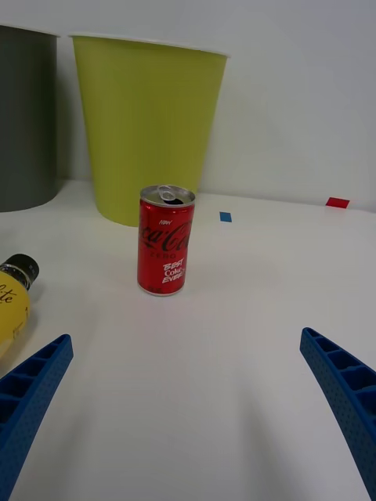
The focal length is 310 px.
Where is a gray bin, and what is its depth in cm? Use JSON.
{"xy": [26, 118], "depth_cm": 39.8}
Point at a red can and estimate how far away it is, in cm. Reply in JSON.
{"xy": [164, 240], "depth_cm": 28.5}
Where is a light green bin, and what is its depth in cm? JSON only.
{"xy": [148, 126], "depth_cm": 36.9}
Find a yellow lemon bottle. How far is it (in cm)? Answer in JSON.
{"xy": [12, 301], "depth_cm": 22.5}
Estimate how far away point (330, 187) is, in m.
0.602
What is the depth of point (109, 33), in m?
0.461
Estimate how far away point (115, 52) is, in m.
0.321
